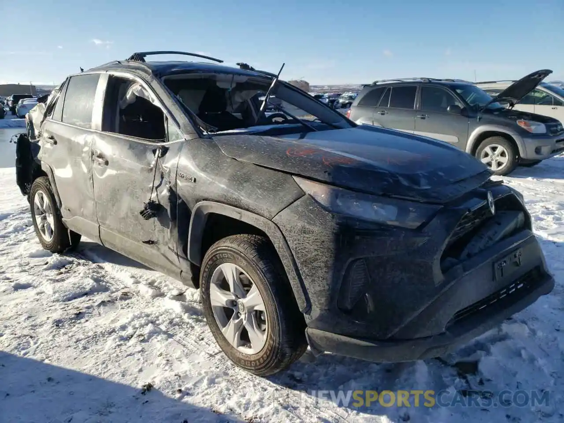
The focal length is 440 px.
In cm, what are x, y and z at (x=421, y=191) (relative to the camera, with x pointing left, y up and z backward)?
(-73, 10, -229)

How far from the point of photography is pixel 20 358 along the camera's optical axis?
9.36 ft

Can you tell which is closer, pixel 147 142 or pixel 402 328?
pixel 402 328

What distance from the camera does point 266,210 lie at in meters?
2.36

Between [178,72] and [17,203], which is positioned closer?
[178,72]

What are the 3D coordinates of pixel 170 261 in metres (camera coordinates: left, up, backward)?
(0.78, -0.35, -3.08)

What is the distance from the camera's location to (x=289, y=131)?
3.28m

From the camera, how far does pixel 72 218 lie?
4.09 meters

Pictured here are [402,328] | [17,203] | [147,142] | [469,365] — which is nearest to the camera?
[402,328]

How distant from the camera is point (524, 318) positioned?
10.3ft

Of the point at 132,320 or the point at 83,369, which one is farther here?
the point at 132,320

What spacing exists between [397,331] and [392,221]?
0.54 m

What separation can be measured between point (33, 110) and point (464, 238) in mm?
4836

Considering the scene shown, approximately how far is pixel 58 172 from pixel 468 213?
11.8 feet

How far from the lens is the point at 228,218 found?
9.18 ft

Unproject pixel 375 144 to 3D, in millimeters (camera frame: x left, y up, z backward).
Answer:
(-621, 443, -2920)

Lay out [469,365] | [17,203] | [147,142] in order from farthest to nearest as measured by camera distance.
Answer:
1. [17,203]
2. [147,142]
3. [469,365]

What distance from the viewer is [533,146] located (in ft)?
26.7

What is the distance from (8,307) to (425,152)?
339cm

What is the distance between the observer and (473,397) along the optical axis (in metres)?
2.41

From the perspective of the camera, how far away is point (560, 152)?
869 centimetres

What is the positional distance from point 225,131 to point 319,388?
1745 millimetres

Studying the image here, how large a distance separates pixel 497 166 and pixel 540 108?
4.13 metres
